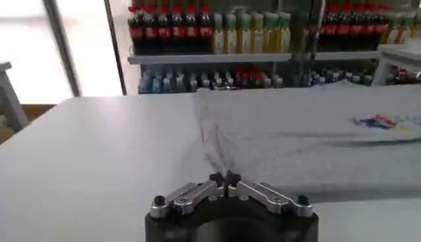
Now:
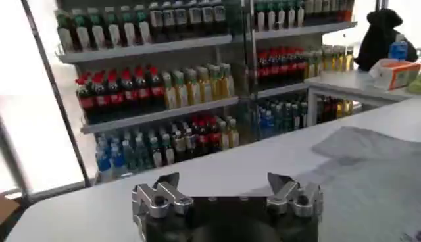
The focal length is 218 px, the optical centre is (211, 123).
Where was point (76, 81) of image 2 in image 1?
[129, 8]
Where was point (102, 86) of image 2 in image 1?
[152, 17]
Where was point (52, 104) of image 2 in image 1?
[108, 34]
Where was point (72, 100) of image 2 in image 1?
[124, 31]
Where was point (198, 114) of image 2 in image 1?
[243, 65]
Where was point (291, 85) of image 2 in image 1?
[358, 51]
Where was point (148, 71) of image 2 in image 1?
[200, 8]
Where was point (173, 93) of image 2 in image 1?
[222, 37]
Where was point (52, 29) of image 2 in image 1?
out of view
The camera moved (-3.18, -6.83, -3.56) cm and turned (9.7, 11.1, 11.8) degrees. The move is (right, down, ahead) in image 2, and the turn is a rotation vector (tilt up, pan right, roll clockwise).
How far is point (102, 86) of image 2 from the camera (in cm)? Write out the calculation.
In image 1: (152, 17)
Lens distortion: small
Without the rotation = (152, 17) rotated by (-9.7, -11.1, -11.8) degrees = (91, 71)
Parallax in y = 71 - 86 = -15 px
Pixels from centre = 71 - 123 = -52 px
Depth = (focal length × move down - pixels from centre × move ahead) / parallax = (218 × (-6.83) - (-52) × (-3.56)) / (-15) = (-1488.94 - 185.12) / (-15) = -1674.06 / (-15) = 111.6 cm
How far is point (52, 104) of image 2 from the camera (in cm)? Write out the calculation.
In image 1: (108, 34)
Lens distortion: small
Without the rotation = (108, 34) rotated by (-9.7, -11.1, -11.8) degrees = (43, 95)
Parallax in x = 43 - 52 = -9 px, too small to triangulate
Depth ≈ 158.2 cm
